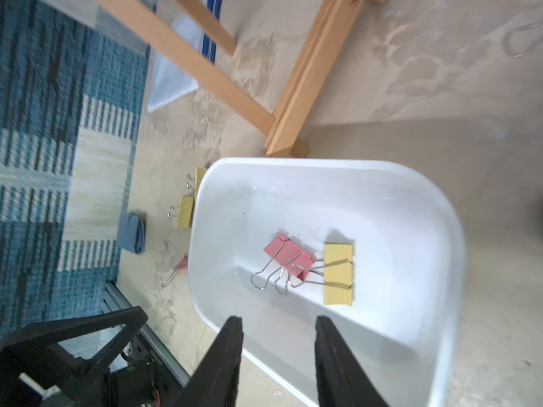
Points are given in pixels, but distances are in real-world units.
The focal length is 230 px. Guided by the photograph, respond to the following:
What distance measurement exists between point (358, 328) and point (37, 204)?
0.683m

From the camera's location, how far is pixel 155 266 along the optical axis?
47.1 centimetres

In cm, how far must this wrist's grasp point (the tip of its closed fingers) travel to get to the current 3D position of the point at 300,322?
16.1

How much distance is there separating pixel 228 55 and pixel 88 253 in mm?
579

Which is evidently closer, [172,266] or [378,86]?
[378,86]

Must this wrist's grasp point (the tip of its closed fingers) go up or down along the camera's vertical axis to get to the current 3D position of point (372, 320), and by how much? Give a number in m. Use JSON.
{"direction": "down", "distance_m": 0.045}

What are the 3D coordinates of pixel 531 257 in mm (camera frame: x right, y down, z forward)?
(166, 32, 141)

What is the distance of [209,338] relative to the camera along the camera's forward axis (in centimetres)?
34.5

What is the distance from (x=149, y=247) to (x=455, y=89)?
0.540 m

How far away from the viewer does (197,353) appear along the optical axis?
363 mm

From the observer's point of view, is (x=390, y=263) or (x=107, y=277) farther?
(x=107, y=277)

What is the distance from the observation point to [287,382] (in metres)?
0.176

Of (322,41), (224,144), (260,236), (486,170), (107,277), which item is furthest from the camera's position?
(107,277)

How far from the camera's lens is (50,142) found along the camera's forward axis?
0.518 m

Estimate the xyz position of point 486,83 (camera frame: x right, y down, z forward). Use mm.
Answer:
(156, -82, 161)

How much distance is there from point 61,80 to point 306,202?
2.034 ft

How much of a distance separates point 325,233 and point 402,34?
183 millimetres

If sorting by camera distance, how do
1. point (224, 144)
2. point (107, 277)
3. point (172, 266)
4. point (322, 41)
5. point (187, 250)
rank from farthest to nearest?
point (107, 277), point (172, 266), point (187, 250), point (224, 144), point (322, 41)

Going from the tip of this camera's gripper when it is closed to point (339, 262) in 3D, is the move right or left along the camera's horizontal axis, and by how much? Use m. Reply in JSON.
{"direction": "right", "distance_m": 0.059}

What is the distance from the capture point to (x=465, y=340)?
16.0cm

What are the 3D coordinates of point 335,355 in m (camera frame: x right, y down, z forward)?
(0.020, 0.045, 0.072)

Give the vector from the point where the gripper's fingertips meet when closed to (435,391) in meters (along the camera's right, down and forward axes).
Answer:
(0.083, 0.042, 0.023)

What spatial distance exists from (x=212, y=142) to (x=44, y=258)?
0.510 m

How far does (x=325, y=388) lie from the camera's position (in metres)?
0.074

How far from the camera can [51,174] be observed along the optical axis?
0.528m

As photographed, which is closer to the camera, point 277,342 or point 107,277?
point 277,342

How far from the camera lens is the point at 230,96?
20.2 cm
